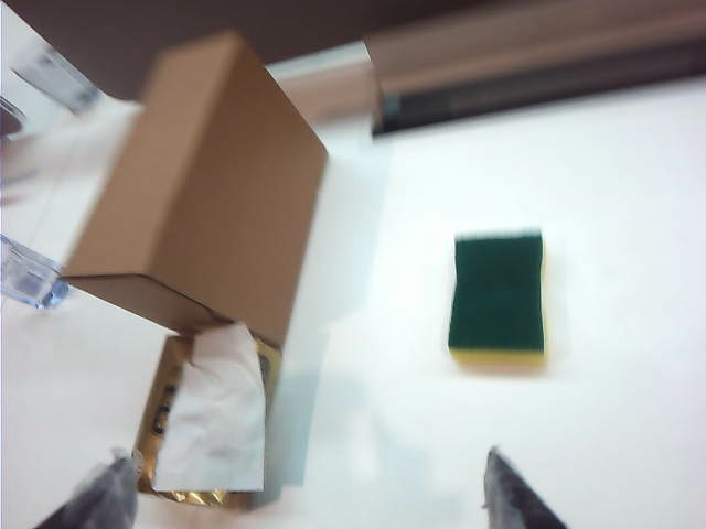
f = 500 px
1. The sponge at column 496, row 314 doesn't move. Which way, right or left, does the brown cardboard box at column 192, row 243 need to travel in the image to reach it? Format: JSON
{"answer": "right"}
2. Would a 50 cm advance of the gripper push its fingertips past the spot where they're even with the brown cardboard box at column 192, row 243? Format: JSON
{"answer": true}
